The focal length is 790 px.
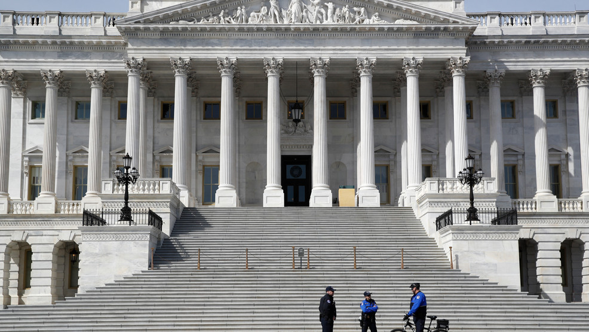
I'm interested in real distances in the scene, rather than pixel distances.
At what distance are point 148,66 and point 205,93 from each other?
6.14 meters

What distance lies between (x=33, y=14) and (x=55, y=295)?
19.4 meters

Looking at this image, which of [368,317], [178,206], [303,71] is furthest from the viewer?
[303,71]

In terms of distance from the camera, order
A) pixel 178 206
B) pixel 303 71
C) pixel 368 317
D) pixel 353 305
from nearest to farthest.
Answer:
1. pixel 368 317
2. pixel 353 305
3. pixel 178 206
4. pixel 303 71

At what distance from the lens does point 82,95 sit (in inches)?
2224

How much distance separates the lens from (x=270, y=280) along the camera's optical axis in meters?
35.4

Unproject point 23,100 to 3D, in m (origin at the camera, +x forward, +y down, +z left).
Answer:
(56.12, -4.63, 19.24)

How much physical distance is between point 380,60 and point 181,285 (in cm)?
2298

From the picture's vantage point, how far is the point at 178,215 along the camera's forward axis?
4572 cm

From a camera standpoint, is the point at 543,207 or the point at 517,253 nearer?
the point at 517,253

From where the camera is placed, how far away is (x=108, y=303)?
32906 mm

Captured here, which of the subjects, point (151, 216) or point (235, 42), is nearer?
point (151, 216)

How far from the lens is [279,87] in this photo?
51.6 metres

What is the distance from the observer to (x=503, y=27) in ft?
177

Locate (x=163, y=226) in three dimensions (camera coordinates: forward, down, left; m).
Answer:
(42.84, 3.27, 7.08)

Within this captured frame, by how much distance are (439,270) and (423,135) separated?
20.7m

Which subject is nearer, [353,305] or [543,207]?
[353,305]

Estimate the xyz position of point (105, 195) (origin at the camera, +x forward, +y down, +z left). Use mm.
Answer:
(44250, 1673, 10589)

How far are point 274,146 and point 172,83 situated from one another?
35.6 feet

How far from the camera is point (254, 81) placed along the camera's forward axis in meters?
56.9

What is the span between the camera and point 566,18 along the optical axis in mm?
54750

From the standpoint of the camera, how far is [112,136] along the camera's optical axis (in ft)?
185

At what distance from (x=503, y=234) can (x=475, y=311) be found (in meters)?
7.85
